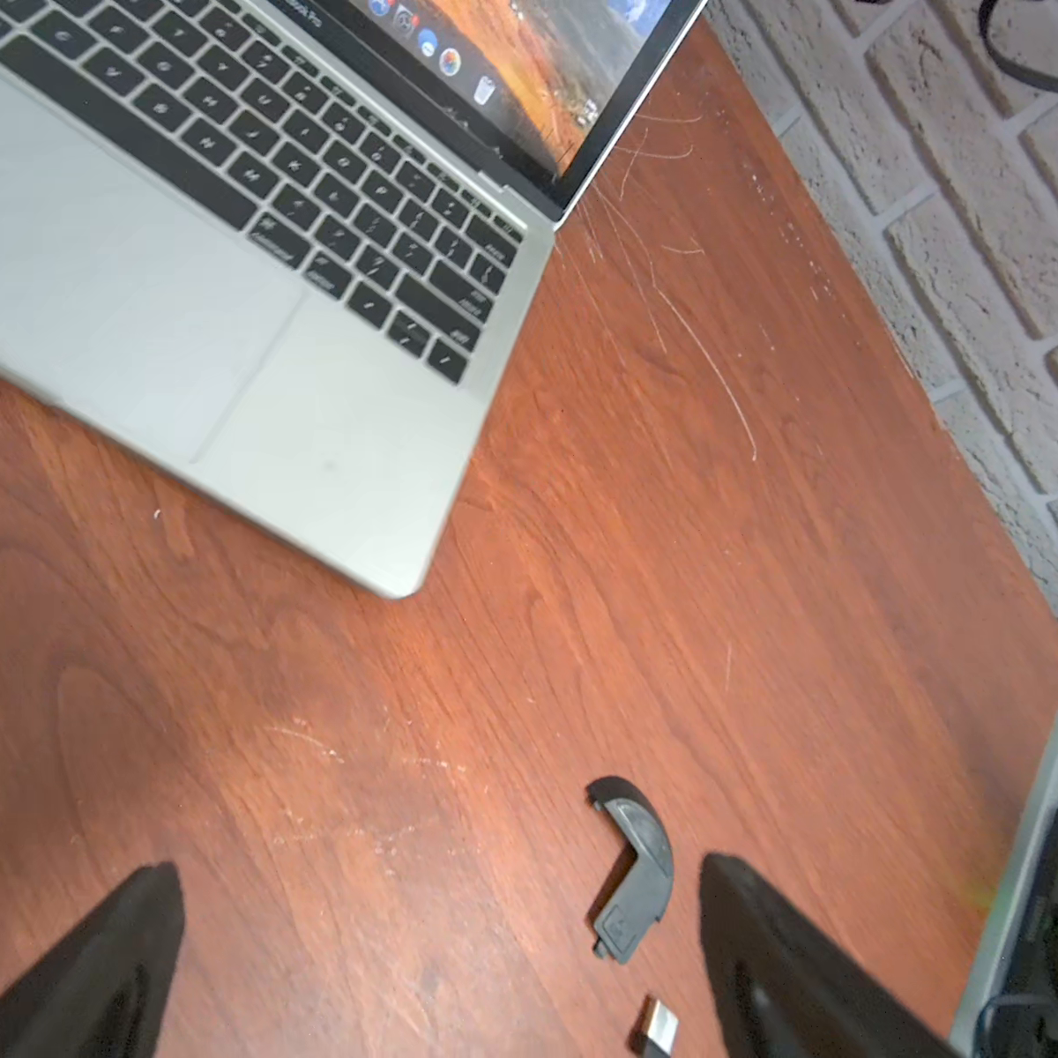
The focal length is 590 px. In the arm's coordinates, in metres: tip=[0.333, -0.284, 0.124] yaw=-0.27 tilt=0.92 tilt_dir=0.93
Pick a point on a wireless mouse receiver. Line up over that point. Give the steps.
Wireless mouse receiver: pixel (661, 1024)
Going straight down, the gripper lands at: (300, 832)
Error right in the picture ~ 0.142 m
Error up in the picture ~ -0.067 m
Picture right, in the arm's axes = (cos(yaw), sin(yaw)) = (cos(-0.27), sin(-0.27)) = (0.964, -0.267)
Picture up, in the arm's axes = (-sin(yaw), cos(yaw)) = (0.267, 0.964)
Move = error right * picture right + error up * picture up = 0.142 * (0.964, -0.267) + (-0.067) * (0.267, 0.964) = (0.119, -0.103) m
Goal = tip + move = (0.333, -0.284) + (0.119, -0.103) = (0.452, -0.387) m
Distance to move = sqrt(0.119**2 + (-0.103)**2) = 0.157 m
Lined up before moving (within 0.02 m)? 0.157 >= 0.02, so no
